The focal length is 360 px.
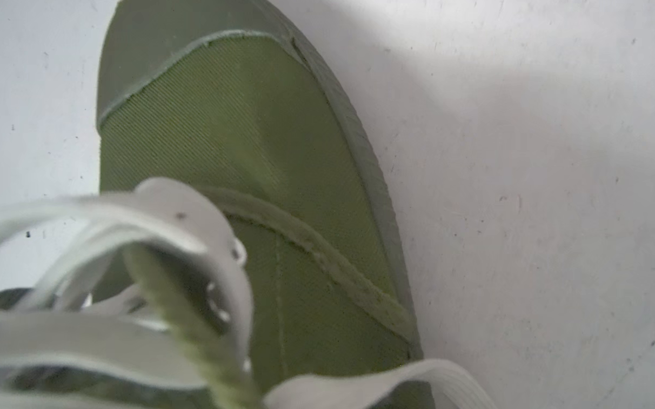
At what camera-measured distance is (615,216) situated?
0.10m

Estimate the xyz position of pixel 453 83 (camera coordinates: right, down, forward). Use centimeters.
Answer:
(4.3, -3.8, 12.1)

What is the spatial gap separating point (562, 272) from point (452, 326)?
0.04 meters

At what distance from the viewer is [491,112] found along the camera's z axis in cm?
11.6

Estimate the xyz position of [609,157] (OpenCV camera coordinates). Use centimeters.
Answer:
(8.4, -1.3, 10.3)

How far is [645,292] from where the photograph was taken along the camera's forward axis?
0.325 feet

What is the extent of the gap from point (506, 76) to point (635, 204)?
0.170 ft

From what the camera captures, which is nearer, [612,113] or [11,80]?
[612,113]

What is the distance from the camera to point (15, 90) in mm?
229

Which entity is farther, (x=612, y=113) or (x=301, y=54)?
(x=301, y=54)

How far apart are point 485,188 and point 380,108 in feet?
0.15

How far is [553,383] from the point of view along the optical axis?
108mm

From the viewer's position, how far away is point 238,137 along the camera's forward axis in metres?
0.11

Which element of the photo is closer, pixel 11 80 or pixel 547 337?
pixel 547 337

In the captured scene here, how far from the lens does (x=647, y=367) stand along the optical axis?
9.8 cm

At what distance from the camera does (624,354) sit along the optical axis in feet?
0.33

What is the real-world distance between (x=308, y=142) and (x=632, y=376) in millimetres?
117

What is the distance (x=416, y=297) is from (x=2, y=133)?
10.25 inches

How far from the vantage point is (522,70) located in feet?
0.37

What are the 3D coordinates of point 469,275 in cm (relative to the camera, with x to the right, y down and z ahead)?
(4.9, 2.3, 12.0)

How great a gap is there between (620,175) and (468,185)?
4.3 centimetres
